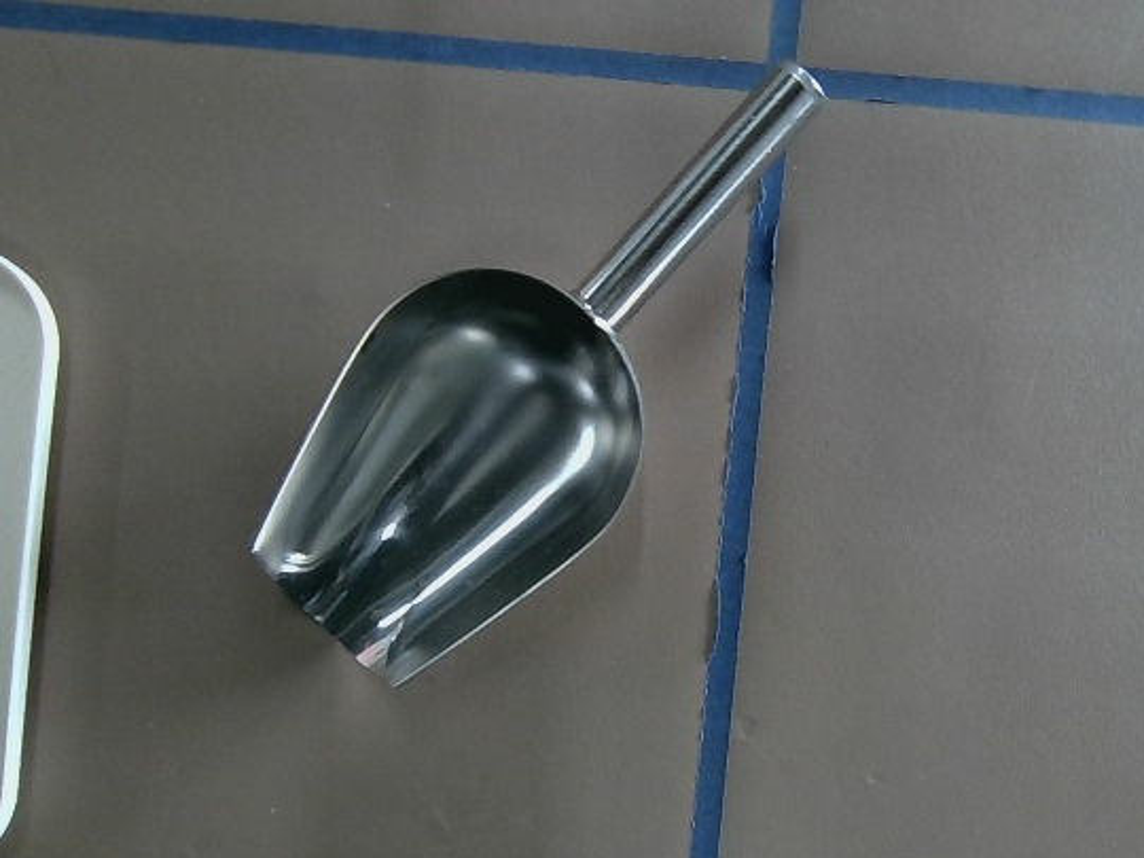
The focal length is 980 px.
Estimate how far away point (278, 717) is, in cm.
35.1
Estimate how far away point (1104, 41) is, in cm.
34.4
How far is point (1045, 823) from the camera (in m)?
0.35
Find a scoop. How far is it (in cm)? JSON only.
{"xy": [469, 456], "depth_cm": 31.9}
